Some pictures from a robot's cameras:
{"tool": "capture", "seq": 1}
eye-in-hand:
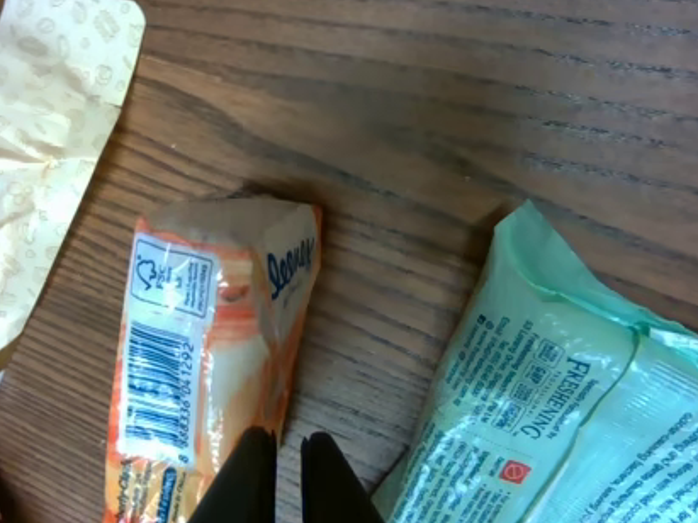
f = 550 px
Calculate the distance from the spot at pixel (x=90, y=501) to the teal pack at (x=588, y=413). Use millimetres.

154 mm.

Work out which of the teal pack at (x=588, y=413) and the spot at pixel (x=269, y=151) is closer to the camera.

The teal pack at (x=588, y=413).

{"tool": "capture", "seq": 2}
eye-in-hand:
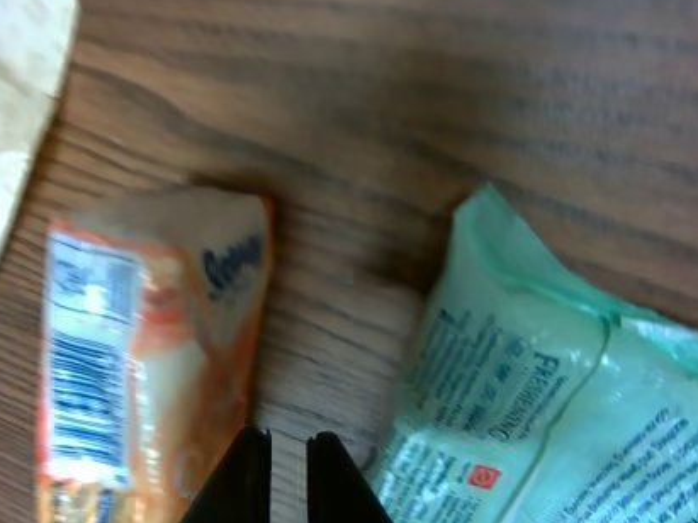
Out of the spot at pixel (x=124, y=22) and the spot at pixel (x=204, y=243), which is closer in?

The spot at pixel (x=204, y=243).

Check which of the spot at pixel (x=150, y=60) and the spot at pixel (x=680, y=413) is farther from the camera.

The spot at pixel (x=150, y=60).

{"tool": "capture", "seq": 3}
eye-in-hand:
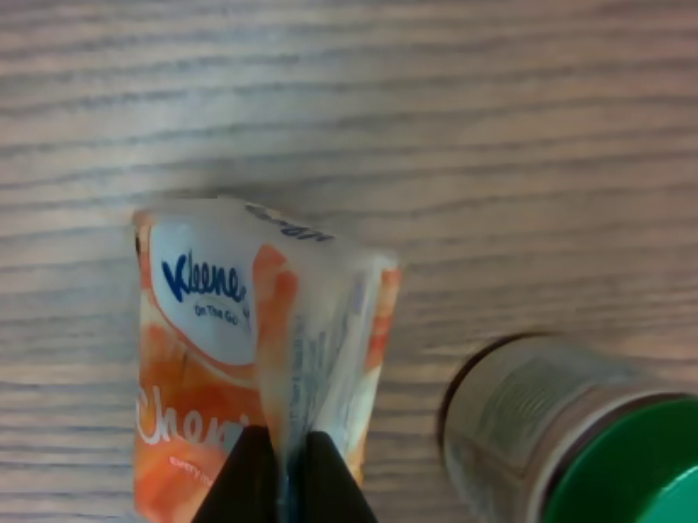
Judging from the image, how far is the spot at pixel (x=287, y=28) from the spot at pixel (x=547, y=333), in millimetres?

131 mm.

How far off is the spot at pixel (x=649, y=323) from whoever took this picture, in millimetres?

203 mm.

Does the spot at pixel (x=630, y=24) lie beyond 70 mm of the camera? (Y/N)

Y.

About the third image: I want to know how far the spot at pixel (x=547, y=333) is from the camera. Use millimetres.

195 mm.

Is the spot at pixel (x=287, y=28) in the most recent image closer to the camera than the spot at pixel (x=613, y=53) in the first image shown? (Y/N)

N.

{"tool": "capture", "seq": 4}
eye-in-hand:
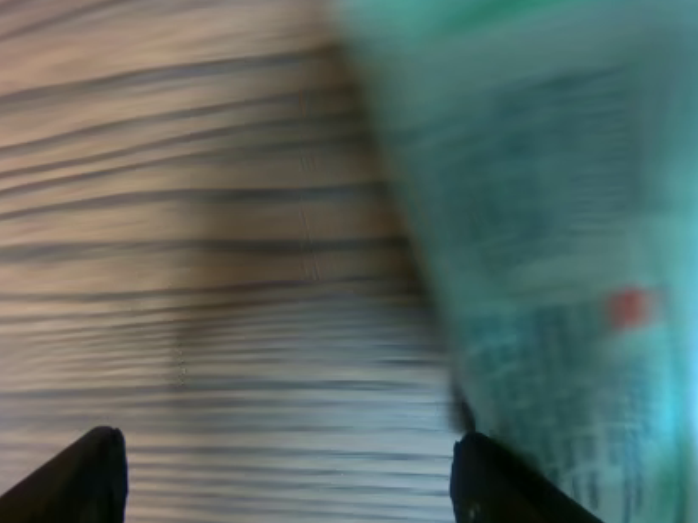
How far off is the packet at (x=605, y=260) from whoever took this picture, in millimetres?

93 mm.

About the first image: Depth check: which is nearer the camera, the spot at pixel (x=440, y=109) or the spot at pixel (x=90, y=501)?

The spot at pixel (x=440, y=109).

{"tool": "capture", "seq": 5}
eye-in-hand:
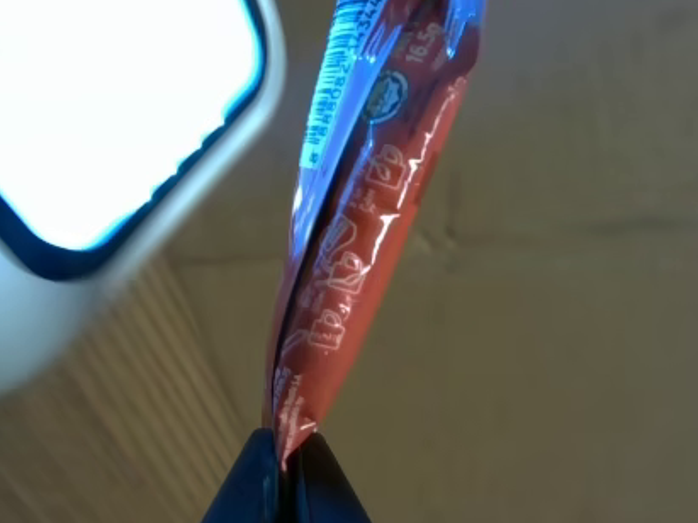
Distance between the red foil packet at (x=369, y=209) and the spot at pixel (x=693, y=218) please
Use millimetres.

164 mm.

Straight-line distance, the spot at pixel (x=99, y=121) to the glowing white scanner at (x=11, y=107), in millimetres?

16 mm.

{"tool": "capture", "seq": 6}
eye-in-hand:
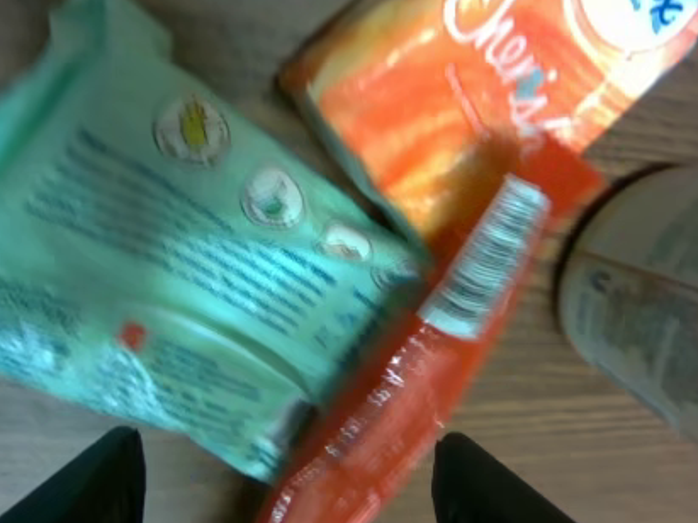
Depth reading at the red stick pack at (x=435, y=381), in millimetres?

126 mm.

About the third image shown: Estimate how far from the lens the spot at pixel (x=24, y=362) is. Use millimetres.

159 mm.

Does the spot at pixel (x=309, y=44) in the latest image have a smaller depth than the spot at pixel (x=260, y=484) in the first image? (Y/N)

N.

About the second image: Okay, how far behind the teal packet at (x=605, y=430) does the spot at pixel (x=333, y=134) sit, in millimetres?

25 mm.

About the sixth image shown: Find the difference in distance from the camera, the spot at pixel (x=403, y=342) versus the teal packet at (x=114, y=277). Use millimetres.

24 mm.

